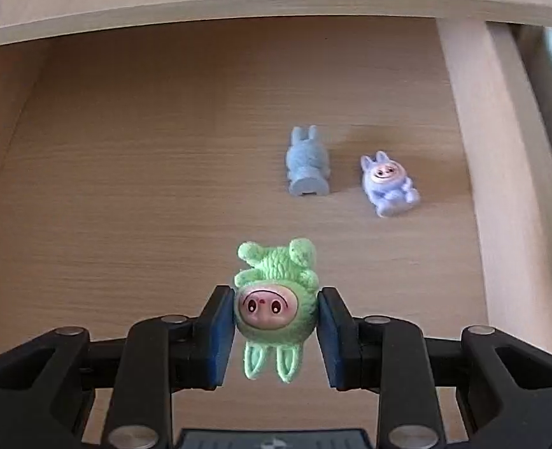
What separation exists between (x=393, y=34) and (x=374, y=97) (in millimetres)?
73

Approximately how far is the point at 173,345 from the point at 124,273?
0.234 m

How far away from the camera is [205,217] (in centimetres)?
32.4

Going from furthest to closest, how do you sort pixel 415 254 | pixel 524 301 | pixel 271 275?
pixel 415 254 → pixel 524 301 → pixel 271 275

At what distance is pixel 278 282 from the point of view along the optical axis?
130 mm

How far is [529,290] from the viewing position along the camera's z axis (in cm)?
21.5

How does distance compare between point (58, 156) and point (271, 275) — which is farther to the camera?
point (58, 156)

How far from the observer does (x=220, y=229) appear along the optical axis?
0.320 metres

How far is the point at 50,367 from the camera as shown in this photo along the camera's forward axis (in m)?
0.074

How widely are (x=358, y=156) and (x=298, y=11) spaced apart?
12.0 centimetres

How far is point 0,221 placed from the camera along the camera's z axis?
1.097 ft

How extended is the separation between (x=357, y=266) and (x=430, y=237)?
52mm

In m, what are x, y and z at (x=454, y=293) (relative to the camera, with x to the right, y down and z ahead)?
(0.112, 0.044, 0.286)

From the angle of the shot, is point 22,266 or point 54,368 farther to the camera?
point 22,266

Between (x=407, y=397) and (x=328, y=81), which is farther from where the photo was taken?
(x=328, y=81)

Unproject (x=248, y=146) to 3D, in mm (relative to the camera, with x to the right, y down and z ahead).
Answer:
(-20, -56, 344)

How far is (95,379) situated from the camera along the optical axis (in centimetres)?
8.6

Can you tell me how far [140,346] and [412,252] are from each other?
243 mm

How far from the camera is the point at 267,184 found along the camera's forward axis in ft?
1.083

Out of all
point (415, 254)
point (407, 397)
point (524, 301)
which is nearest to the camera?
point (407, 397)

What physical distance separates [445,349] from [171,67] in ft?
1.164

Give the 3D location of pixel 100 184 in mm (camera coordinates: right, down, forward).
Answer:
(-132, -29, 343)

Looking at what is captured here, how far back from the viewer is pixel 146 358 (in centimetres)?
8.0
